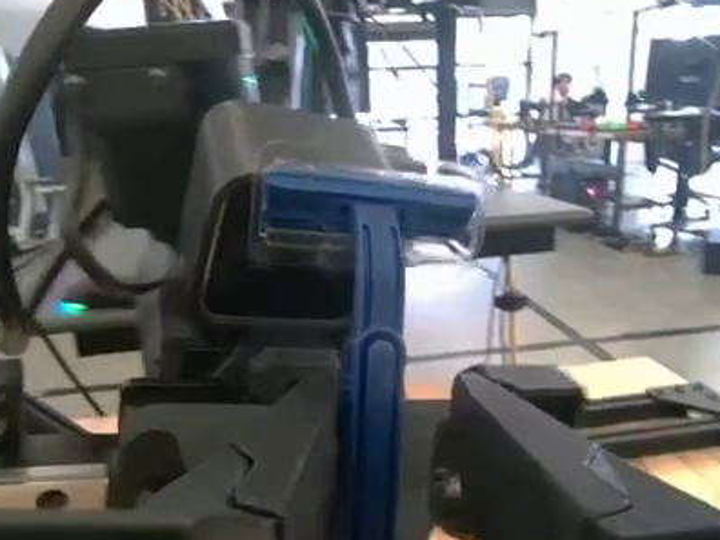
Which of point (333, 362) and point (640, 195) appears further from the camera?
point (640, 195)

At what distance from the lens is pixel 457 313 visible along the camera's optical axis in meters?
3.067

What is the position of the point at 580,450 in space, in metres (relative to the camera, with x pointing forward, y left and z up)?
(0.073, -0.027, -0.022)

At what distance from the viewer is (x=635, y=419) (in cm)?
54.8

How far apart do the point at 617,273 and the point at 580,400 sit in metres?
3.903

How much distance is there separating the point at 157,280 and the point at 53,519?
5.84 inches

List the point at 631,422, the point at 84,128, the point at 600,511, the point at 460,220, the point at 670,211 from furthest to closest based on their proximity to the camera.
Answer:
the point at 670,211 → the point at 631,422 → the point at 84,128 → the point at 460,220 → the point at 600,511

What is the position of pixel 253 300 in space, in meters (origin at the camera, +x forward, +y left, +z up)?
(0.149, 0.027, -0.008)

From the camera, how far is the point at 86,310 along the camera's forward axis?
2.426ft

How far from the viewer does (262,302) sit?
150 mm

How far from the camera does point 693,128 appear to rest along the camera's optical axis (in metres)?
4.070

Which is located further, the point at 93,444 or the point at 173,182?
the point at 173,182

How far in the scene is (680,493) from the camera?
63 millimetres

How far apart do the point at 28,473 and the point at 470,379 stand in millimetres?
97

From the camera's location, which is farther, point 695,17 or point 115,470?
point 695,17

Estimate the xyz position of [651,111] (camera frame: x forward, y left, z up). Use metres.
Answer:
(4.241, -2.056, 1.113)

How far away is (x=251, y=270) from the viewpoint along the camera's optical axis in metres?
0.145

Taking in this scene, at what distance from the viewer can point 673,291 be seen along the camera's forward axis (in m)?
3.422

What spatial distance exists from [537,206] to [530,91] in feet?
13.934

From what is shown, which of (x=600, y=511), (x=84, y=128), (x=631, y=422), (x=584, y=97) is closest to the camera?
(x=600, y=511)

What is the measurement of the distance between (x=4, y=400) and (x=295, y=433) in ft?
0.237

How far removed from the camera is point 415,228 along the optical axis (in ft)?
0.380

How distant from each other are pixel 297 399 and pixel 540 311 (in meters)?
3.266
